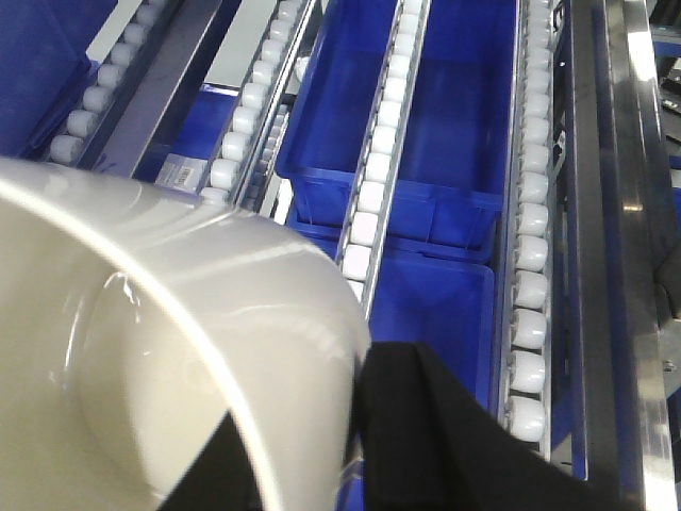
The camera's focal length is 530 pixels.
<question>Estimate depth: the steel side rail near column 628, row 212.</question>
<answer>45.3 centimetres</answer>
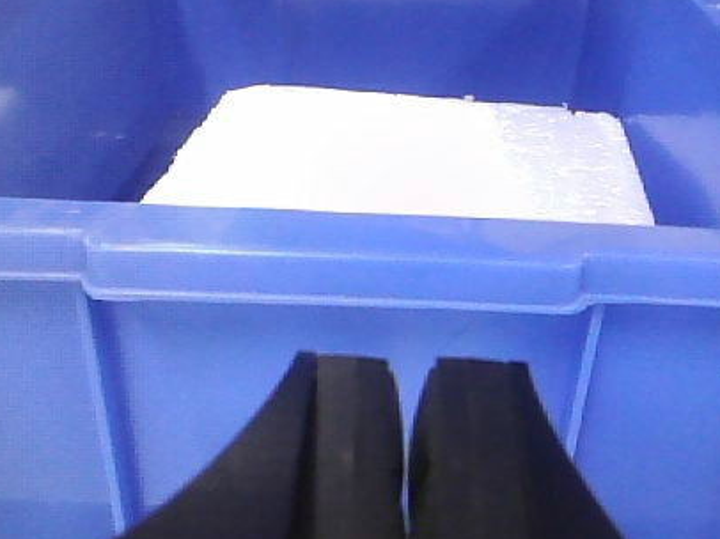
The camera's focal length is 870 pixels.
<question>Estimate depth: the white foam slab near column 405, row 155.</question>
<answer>48.3 centimetres</answer>
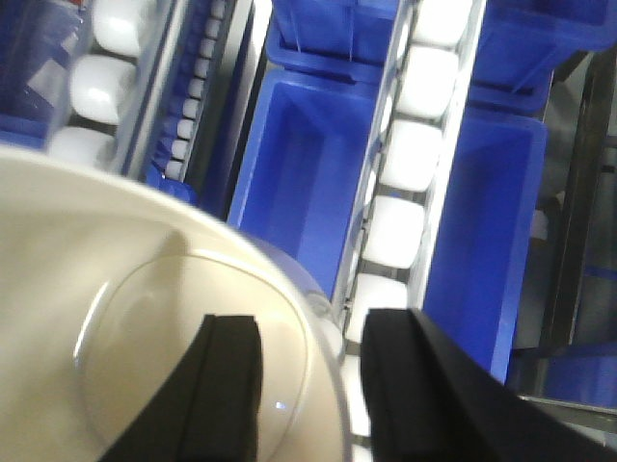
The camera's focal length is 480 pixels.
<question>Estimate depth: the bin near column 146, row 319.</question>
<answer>19.0 centimetres</answer>
